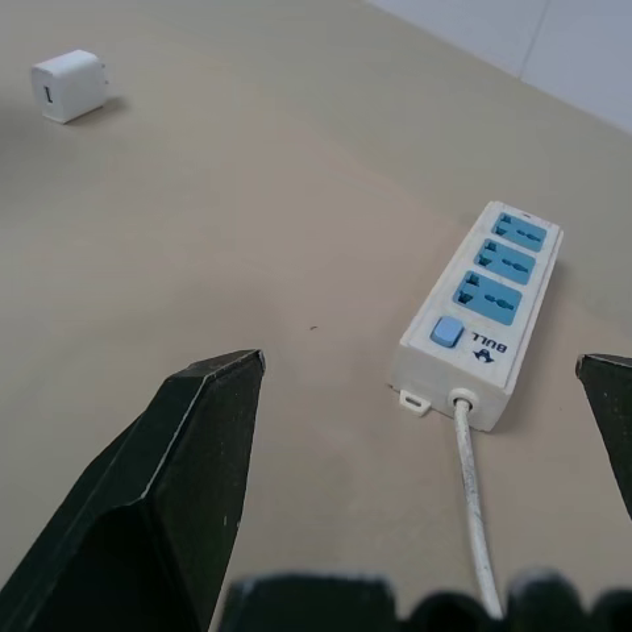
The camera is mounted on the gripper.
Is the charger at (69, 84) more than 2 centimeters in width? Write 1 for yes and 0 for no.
1
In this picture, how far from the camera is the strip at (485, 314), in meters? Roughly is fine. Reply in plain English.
The z-distance from the camera to the strip at (485, 314) is 0.26 meters.
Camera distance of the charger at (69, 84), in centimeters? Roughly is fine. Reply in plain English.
From the lens, the charger at (69, 84) is about 35 centimeters away.
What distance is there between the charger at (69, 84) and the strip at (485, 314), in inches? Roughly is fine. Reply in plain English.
The segment joining the charger at (69, 84) and the strip at (485, 314) has a length of 13 inches.
